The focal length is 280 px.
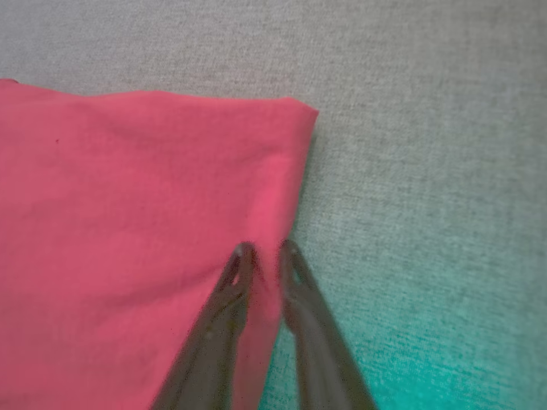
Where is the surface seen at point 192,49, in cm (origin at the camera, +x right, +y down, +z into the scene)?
(-4.1, -7.8, 14.5)

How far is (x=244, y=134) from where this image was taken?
10.1 cm

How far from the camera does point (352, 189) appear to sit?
10.3cm

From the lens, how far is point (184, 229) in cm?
10.2

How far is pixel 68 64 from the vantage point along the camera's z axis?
0.570ft

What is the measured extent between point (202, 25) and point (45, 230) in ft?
0.41

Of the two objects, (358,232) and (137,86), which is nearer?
(358,232)

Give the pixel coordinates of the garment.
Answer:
(97, 217)

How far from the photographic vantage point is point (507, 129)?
96mm

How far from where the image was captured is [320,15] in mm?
131

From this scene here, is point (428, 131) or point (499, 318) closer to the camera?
point (499, 318)

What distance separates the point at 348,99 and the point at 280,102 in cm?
3.1

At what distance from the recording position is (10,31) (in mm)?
218

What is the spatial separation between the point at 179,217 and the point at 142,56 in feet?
0.35

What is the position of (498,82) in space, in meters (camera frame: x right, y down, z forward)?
(0.079, -0.043, 0.101)

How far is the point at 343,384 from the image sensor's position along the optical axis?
52 mm

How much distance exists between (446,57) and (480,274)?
80 millimetres
